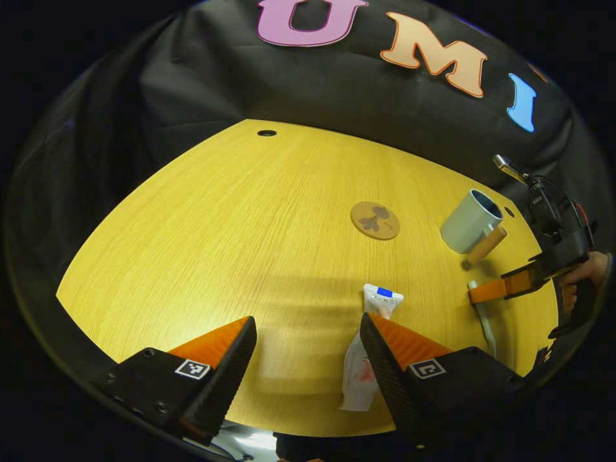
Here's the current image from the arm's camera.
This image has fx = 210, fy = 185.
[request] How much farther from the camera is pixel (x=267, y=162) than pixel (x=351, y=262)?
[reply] approx. 140 mm
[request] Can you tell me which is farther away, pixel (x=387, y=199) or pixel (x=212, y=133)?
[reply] pixel (x=212, y=133)
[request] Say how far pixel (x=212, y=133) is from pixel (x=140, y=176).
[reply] approx. 341 mm
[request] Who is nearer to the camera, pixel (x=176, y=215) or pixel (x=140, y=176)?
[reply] pixel (x=176, y=215)
